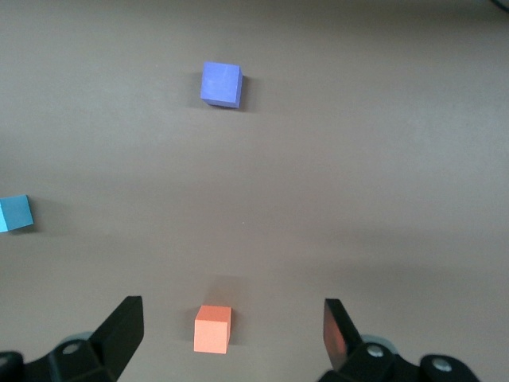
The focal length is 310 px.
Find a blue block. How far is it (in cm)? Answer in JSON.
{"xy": [221, 79], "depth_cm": 49.9}
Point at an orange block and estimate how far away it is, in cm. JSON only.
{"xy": [212, 321], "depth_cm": 56.1}
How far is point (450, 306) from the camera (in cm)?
59.2
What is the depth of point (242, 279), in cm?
60.3
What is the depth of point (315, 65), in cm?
55.1
